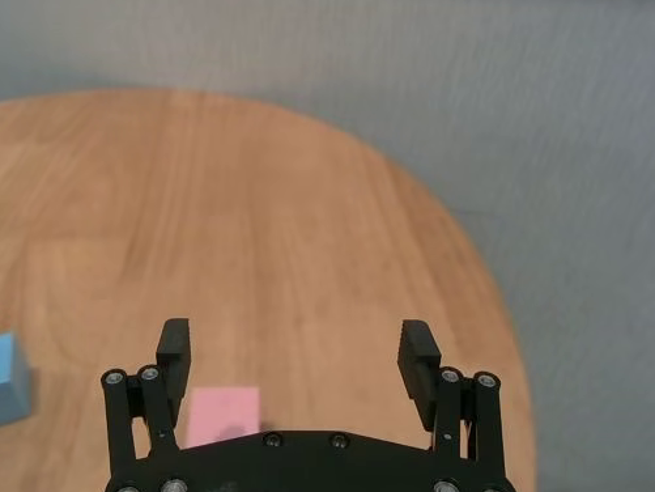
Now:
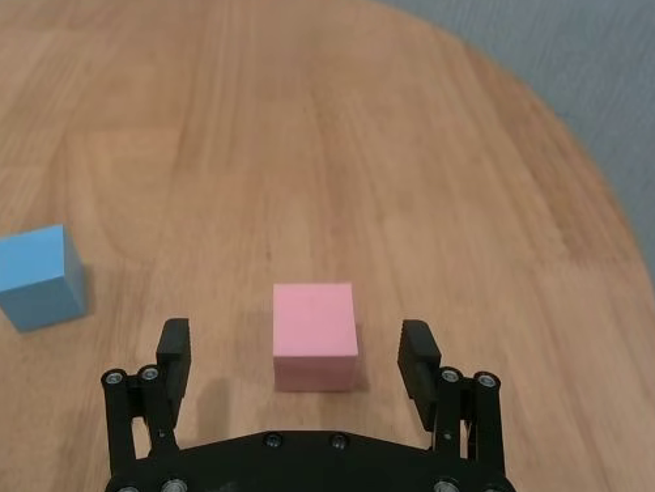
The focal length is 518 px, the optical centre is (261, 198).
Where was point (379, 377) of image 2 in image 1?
hidden
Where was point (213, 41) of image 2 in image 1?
[167, 155]
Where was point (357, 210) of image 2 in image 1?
[280, 314]
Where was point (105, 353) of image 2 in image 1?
[43, 452]
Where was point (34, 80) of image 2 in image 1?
[2, 190]
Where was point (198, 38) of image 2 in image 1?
[153, 152]
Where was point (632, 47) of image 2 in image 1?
[537, 158]
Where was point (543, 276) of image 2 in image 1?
hidden
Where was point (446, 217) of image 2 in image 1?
[356, 321]
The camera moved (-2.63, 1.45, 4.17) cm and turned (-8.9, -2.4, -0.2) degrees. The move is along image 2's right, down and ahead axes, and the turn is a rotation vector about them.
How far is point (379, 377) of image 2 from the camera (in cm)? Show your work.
Same point in image 1: hidden, so can't triangulate
Depth ≈ 20.4 cm
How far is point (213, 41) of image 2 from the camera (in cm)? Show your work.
Same point in image 1: (167, 155)
Lens distortion: small
Corrected for the turn = (167, 155) rotated by (8.9, 2.4, 0.2) degrees = (187, 73)
Disparity in y = 73 − 41 = 32 px
Pixels from centre = 73 − 198 = -125 px
Depth = (focal length × move down − pixels from centre × move ahead) / disparity = (518 × 1.45 − (-125) × 4.17) / 32 = (751.1 − (-521.25)) / 32 = 1272.35 / 32 = 39.8 cm
